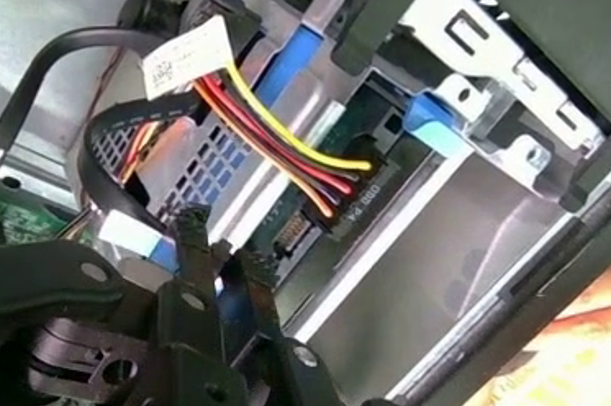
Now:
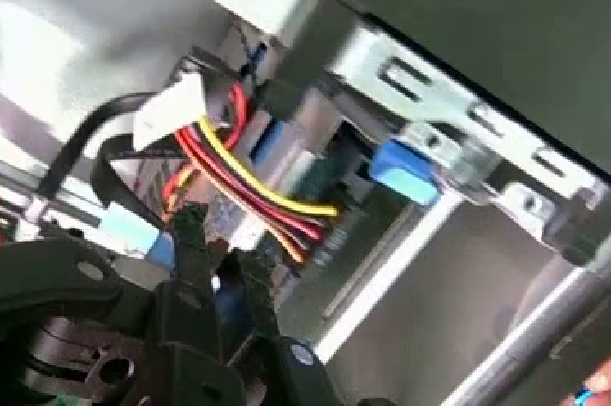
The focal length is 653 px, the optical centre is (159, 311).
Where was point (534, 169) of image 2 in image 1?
[553, 122]
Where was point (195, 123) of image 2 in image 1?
[221, 71]
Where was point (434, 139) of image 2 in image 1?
[465, 93]
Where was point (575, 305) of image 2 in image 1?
[559, 247]
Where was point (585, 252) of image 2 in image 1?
[578, 199]
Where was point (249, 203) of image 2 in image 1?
[279, 157]
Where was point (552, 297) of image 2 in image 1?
[542, 241]
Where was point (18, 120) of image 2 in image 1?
out of view
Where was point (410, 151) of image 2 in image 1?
[437, 103]
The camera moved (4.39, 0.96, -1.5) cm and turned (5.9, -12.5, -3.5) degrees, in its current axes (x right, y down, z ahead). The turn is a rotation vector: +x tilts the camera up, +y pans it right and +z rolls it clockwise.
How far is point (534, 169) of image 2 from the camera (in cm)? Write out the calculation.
In image 1: (553, 122)
Lens distortion: too large to triangulate
Depth by eye ≈ 15.3 cm
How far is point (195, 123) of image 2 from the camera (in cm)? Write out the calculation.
In image 1: (221, 71)
Lens distortion: small
Without the rotation = (221, 71) rotated by (-5.9, 12.5, 3.5) degrees = (379, 144)
Parallax in x = 379 − 195 = 184 px
Pixels from centre = 379 − 159 = 220 px
Depth = (focal length × move right − pixels from centre × move ahead) / parallax = (653 × 4.39 − 220 × (-1.5)) / 184 = (2866.67 − (-330)) / 184 = 3196.67 / 184 = 17.4 cm
